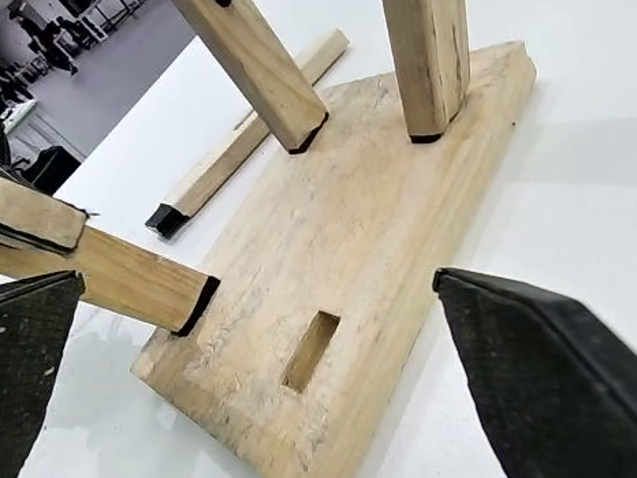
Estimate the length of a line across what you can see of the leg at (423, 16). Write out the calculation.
True size: about 3.3 cm
Opposite edges: (387, 23), (463, 10)
Size in the image = sqrt((463 - 387)^2 + (23 - 10)^2) = 77 px
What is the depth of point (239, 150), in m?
0.349
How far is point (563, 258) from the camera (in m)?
0.151
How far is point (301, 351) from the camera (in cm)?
17.0
